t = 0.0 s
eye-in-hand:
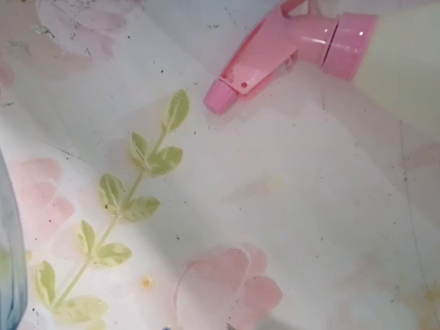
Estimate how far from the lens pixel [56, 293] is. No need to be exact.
approx. 0.19 meters
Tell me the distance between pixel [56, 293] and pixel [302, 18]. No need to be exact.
approx. 0.22 meters
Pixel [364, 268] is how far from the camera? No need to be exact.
approx. 0.21 meters
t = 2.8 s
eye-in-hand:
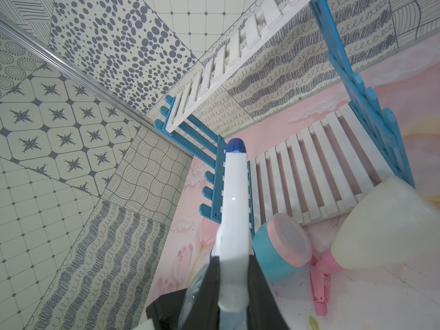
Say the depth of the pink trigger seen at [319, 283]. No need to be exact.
approx. 0.28 meters
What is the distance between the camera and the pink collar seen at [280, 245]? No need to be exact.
approx. 0.28 meters
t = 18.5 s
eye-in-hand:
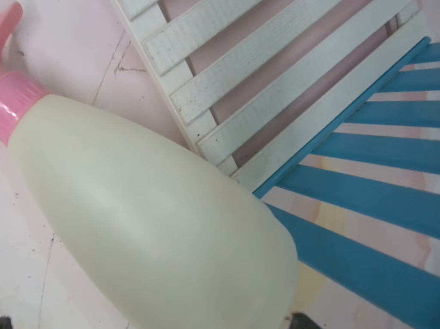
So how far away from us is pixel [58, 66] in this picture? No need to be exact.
approx. 0.14 meters
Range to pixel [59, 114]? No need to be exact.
approx. 0.11 meters
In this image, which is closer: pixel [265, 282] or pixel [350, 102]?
pixel [265, 282]
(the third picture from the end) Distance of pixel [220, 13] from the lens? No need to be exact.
approx. 0.21 meters
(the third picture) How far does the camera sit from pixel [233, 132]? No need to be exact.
approx. 0.19 meters
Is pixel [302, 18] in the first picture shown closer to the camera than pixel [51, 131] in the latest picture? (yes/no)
no
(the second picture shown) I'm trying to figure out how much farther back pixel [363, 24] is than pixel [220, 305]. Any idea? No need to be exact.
approx. 0.30 meters
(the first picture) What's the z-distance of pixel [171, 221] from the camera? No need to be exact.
approx. 0.20 meters
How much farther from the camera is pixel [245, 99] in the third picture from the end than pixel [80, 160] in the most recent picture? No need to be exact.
0.09 meters
